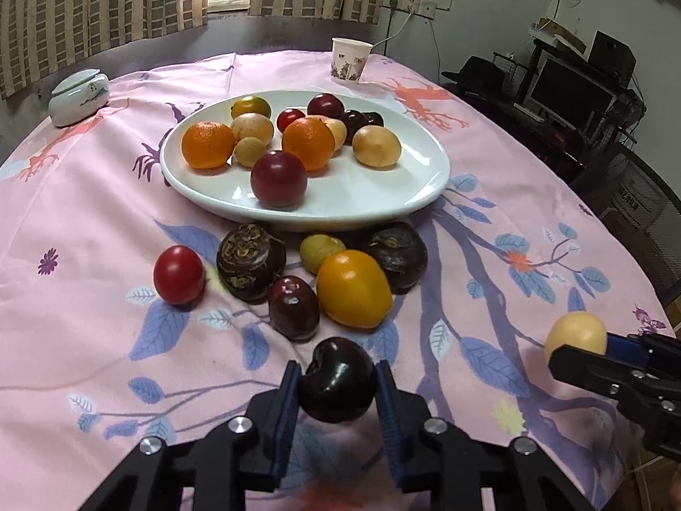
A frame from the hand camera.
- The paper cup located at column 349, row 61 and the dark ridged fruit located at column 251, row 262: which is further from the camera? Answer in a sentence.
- In terms of distance to the camera, between the paper cup located at column 349, row 61 and the dark ridged fruit located at column 251, row 262 the larger belongs to the paper cup.
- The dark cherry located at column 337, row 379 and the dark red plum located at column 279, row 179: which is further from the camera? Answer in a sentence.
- In terms of distance to the camera, between the dark cherry located at column 337, row 379 and the dark red plum located at column 279, row 179 the larger belongs to the dark red plum.
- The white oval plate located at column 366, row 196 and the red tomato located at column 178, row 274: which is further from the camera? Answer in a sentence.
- In terms of distance to the camera, between the white oval plate located at column 366, row 196 and the red tomato located at column 178, row 274 the larger belongs to the white oval plate.
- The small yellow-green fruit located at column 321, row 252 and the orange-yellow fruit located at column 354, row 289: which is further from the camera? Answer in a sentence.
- In terms of distance to the camera, between the small yellow-green fruit located at column 321, row 252 and the orange-yellow fruit located at column 354, row 289 the larger belongs to the small yellow-green fruit.
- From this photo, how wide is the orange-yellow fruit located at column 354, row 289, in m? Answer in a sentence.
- For the orange-yellow fruit located at column 354, row 289, the width is 0.037 m.
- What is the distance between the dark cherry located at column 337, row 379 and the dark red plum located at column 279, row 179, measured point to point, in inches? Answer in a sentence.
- The 3D distance between the dark cherry located at column 337, row 379 and the dark red plum located at column 279, row 179 comes to 5.5 in.
